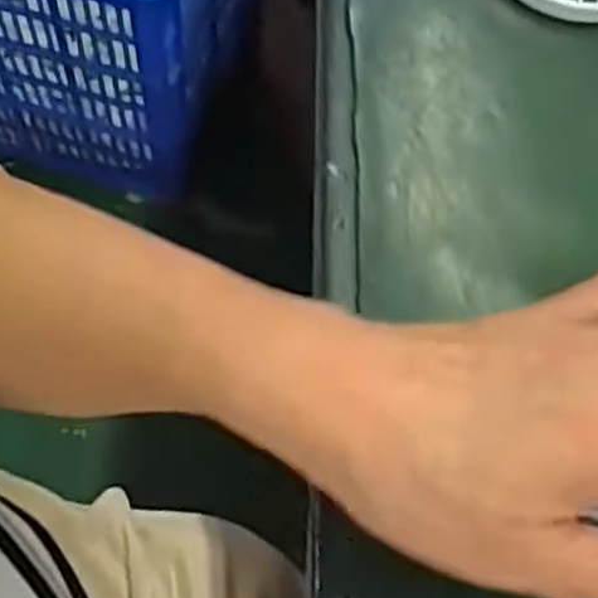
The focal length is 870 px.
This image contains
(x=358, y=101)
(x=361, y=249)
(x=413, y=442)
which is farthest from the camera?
(x=358, y=101)

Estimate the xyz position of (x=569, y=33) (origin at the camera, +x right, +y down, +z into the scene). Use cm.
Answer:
(12.5, -12.3, 39.2)

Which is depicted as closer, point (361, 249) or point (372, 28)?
point (361, 249)

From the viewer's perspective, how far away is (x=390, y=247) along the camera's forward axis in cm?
33.9

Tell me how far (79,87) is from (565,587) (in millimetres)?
907

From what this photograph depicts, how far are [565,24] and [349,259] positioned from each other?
0.537 ft

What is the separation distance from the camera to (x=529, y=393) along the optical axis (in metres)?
0.24

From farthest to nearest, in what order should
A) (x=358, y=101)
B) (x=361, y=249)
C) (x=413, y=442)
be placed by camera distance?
(x=358, y=101), (x=361, y=249), (x=413, y=442)

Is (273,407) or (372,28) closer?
(273,407)

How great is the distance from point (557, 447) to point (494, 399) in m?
0.02

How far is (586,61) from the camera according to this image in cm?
38.3

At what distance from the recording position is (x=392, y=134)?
14.57 inches

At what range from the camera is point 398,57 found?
0.39m

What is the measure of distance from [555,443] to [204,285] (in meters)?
0.12

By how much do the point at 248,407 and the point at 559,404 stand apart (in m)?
0.09

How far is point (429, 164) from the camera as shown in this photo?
362mm

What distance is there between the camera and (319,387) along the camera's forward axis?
0.804 feet

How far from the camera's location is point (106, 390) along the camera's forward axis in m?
0.31

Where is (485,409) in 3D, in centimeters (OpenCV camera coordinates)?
(5.0, 2.9, 23.8)

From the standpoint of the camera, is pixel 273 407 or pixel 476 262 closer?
pixel 273 407

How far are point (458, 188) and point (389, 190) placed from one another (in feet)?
0.09

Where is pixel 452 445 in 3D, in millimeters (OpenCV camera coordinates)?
(40, 37, 232)

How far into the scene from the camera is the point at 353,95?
382 millimetres
